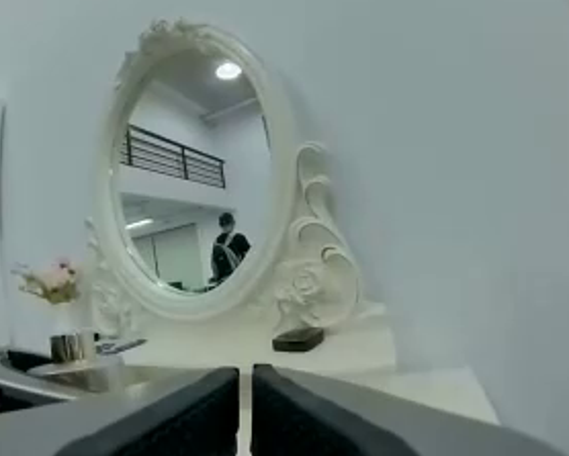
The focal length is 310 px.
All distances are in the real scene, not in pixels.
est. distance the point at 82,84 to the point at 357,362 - 42.3 inches
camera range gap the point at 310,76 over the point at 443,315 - 3.2 inches
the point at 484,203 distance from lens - 19.5 inches
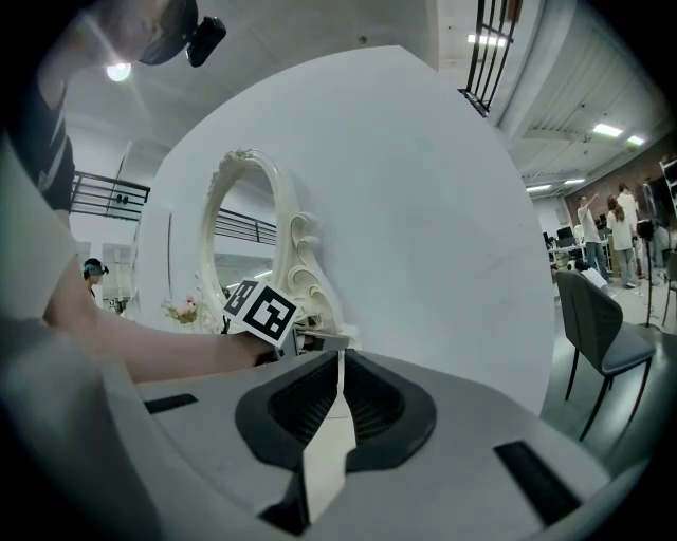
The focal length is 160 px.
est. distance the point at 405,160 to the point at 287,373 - 19.2 inches
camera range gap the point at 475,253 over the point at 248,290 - 4.3 inches
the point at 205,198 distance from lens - 21.8 inches
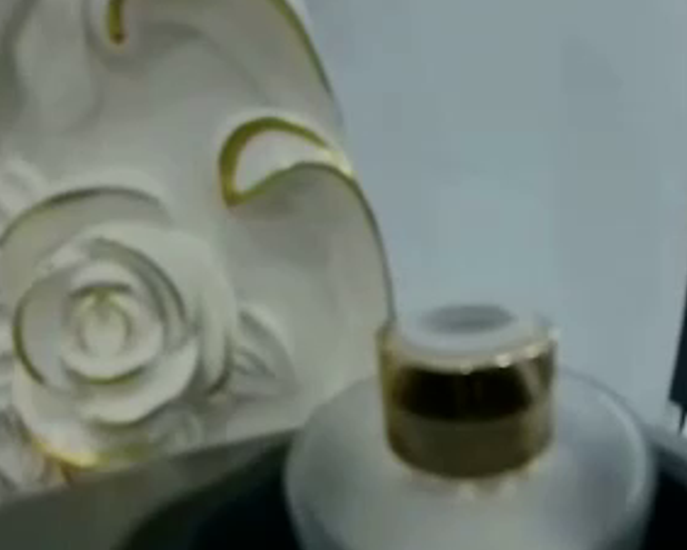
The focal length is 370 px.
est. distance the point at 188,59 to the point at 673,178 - 20.1 inches
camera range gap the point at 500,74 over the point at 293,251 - 3.2 inches
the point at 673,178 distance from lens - 12.9 inches
